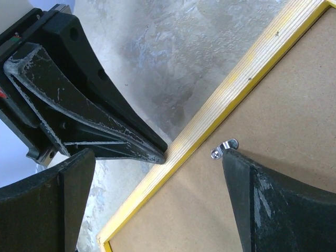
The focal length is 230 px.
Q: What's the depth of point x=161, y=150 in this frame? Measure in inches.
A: 7.2
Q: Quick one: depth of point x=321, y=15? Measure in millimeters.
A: 118
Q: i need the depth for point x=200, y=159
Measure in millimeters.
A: 177
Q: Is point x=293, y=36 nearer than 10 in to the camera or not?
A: Yes
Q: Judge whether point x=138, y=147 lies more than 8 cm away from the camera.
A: Yes
